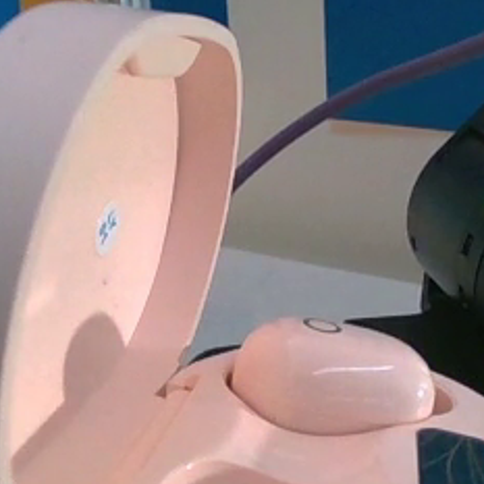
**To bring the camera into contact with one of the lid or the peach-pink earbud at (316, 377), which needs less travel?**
the lid

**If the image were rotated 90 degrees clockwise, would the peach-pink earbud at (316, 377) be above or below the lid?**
below

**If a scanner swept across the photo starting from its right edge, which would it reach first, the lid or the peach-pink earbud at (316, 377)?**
the peach-pink earbud

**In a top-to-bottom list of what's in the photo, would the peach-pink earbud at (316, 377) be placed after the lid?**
yes

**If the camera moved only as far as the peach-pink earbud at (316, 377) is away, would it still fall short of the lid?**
no

